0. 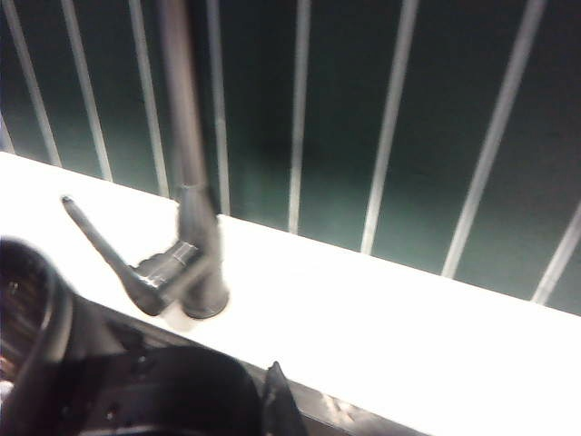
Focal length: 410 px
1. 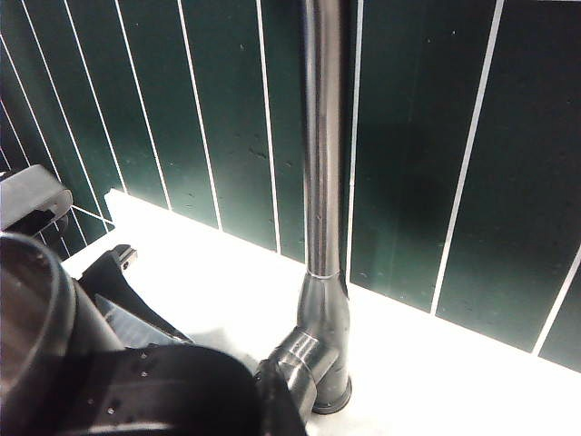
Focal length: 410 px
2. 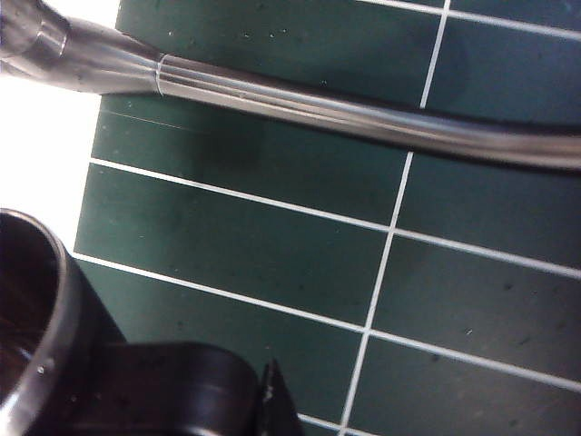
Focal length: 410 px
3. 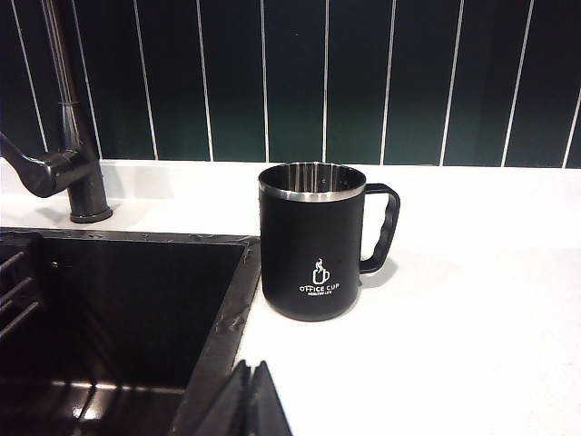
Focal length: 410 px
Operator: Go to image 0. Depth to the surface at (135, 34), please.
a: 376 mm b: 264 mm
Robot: a
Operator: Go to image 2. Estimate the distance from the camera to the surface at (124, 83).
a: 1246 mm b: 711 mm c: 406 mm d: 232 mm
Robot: d
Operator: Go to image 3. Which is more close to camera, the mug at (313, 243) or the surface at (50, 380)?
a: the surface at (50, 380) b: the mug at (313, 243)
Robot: b
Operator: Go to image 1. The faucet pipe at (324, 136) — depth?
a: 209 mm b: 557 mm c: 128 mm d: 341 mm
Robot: a
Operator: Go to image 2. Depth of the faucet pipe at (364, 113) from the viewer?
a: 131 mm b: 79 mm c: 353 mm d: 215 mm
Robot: d
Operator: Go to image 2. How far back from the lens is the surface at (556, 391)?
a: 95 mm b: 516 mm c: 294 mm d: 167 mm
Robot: c
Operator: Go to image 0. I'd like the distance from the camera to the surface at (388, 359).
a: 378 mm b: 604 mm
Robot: a
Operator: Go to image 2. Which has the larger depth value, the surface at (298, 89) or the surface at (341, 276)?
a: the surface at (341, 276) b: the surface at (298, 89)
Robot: a
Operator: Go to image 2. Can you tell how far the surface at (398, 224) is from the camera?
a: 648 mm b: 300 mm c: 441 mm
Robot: b
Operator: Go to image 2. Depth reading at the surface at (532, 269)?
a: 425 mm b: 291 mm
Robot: b
